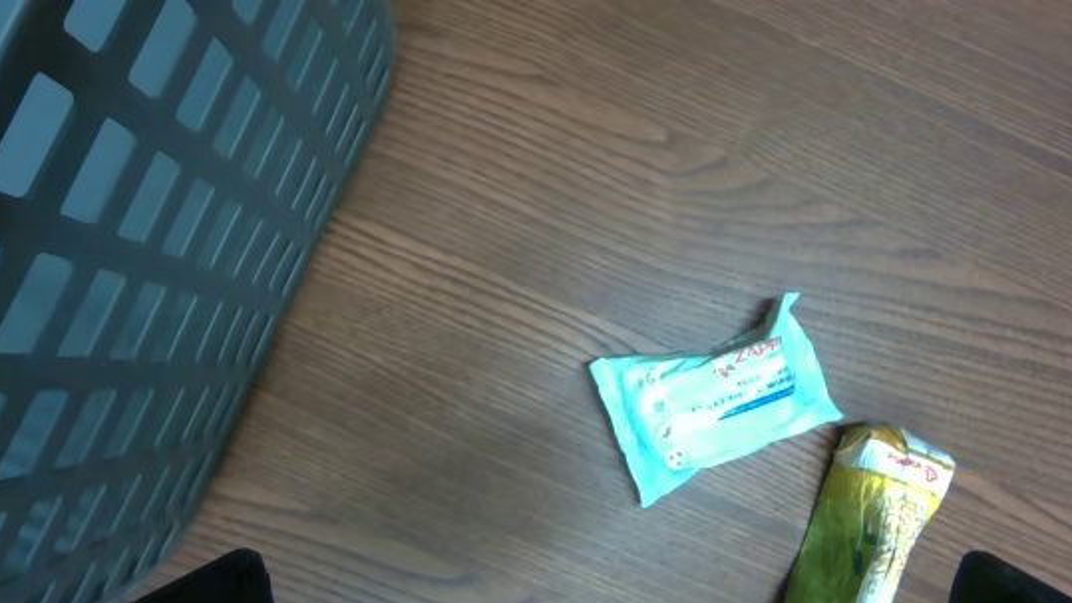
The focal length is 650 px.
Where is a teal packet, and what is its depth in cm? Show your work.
Location: (701, 406)
Endpoints: (617, 435), (815, 359)
Span in pixels = √((815 − 617)² + (435 − 359)²) = 212 px
Actual span ≈ 12.3 cm
Depth = focal length × actual span ÷ span in pixels = 650 × 12.3 ÷ 212 = 37.7 cm
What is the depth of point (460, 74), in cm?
37.7
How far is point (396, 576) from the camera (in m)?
0.360
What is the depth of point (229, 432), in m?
0.350
